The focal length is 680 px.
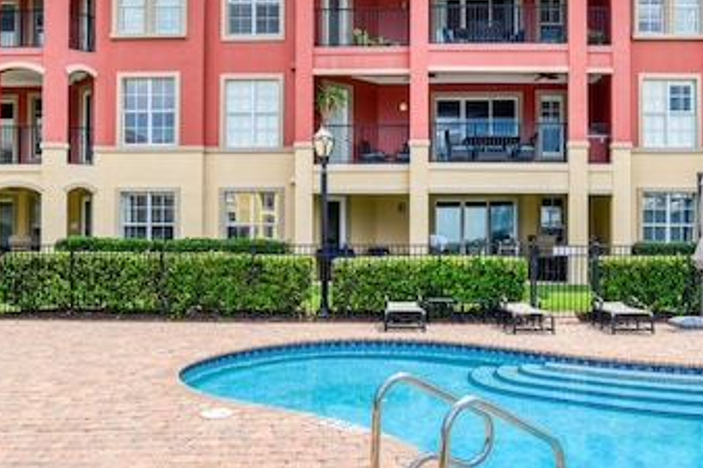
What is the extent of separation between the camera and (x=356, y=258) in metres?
14.2

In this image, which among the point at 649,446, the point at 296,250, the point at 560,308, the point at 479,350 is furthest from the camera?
the point at 296,250

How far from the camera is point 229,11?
2189 centimetres

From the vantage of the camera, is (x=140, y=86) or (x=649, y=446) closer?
(x=649, y=446)

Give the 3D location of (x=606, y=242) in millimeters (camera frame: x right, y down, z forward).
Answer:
(8138, 278, 21266)

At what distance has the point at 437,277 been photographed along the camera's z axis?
13.8 metres

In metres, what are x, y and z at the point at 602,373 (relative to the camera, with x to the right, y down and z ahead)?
(3.49, 1.94, 9.20)

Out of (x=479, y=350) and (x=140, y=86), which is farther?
(x=140, y=86)

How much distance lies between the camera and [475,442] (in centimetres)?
692

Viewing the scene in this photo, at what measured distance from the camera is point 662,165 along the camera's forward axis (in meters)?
20.8

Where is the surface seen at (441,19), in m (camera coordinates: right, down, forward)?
(3.07, -7.17, 22.99)

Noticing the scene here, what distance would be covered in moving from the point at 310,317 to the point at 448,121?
9.34 metres

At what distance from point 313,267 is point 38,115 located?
14651mm

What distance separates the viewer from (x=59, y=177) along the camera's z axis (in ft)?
68.3

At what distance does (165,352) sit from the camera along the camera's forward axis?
10.2m

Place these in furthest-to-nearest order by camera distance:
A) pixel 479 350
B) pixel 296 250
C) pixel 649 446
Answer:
pixel 296 250 > pixel 479 350 > pixel 649 446

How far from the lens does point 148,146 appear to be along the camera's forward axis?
21.4m

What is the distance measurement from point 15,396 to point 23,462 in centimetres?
249

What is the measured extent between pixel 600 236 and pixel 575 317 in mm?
9073

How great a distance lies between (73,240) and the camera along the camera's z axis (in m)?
18.4

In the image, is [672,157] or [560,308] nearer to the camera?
[560,308]

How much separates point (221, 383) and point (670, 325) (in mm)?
8857

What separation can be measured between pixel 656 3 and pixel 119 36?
16733 millimetres
